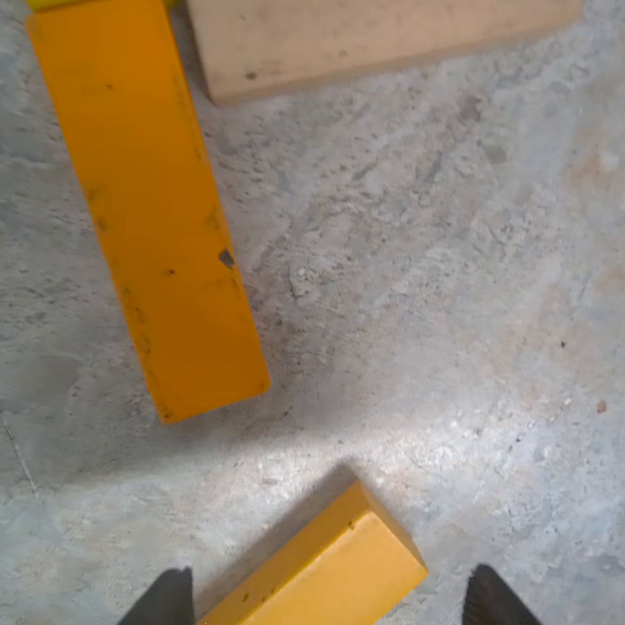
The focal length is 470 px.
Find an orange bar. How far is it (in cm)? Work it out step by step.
Location: (105, 44)
Endpoints: (93, 221), (214, 181)
Size in the image = sqrt((214 - 93)^2 + (221 - 181)^2) = 127 px
Real size: about 2.7 cm
Depth = focal length * real size / size in the image = 470 * 2.7 / 127 = 10.0 cm
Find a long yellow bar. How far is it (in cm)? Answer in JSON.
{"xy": [331, 582], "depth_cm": 12.7}
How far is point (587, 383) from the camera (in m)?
0.143
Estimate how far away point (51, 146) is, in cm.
11.1
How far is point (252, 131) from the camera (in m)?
0.116
